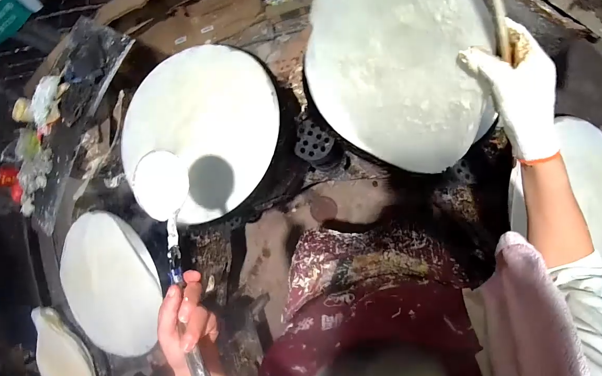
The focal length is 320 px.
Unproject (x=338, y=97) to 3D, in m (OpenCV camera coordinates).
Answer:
(0.065, -0.166, 0.568)

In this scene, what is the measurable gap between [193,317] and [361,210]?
1.12 meters

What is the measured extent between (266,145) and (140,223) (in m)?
0.32

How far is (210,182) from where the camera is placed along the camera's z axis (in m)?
0.63

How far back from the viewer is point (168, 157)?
421mm

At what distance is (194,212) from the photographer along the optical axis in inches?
24.75

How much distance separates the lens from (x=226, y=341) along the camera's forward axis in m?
1.02

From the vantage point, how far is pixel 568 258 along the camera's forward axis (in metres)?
0.27

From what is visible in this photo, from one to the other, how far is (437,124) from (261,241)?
112.3 cm

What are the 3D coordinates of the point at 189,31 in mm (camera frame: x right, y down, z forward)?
(-571, -805, 1419)

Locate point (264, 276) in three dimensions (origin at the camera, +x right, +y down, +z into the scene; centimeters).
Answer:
(-17.2, 39.6, 141.7)

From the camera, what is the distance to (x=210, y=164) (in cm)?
62.4

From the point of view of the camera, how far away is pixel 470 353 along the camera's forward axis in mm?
203

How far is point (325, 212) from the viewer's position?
54.37 inches

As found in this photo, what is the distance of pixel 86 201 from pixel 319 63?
3.755 ft

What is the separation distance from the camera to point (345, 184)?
1377 mm
